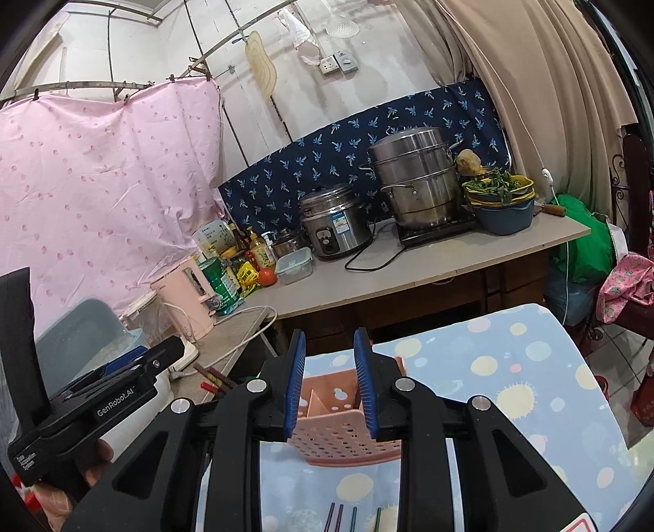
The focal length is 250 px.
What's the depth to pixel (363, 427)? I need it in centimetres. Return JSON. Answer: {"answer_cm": 24.0}
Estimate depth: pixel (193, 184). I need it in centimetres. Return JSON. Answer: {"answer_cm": 102.8}
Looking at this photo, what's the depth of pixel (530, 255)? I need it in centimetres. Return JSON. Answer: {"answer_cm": 61.3}
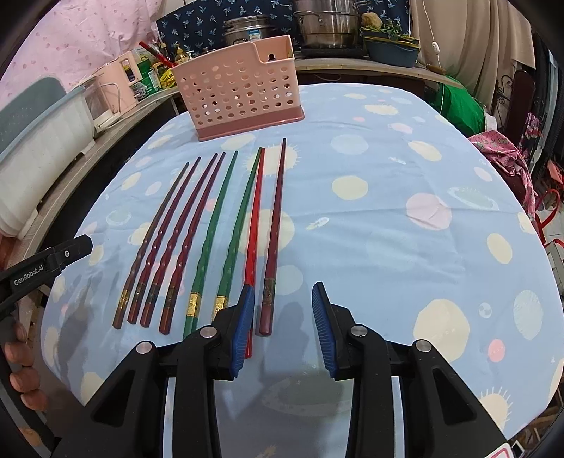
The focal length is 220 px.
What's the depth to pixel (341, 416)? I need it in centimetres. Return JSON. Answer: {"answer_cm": 9.1}
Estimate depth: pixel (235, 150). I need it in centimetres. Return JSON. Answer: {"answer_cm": 27.9}
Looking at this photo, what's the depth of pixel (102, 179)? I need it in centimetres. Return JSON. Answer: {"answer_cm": 52.4}
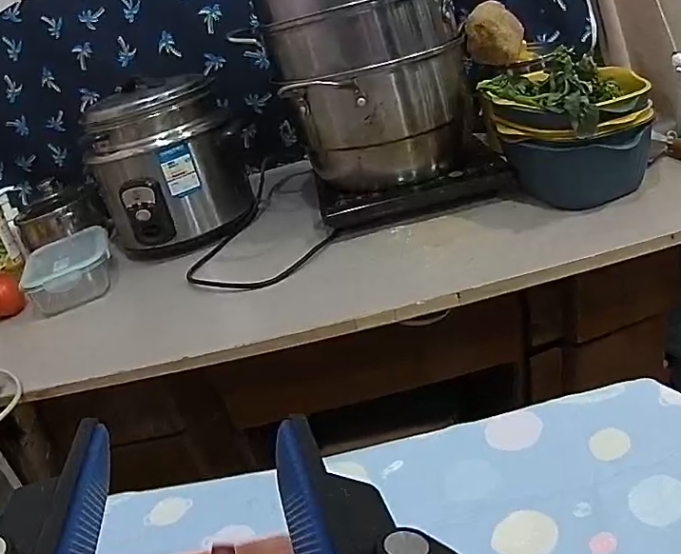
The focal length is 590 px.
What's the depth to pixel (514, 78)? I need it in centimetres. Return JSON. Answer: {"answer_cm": 75.4}
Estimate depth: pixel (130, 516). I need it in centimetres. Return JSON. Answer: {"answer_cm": 46.5}
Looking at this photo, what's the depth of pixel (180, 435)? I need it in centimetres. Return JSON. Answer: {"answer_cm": 82.0}
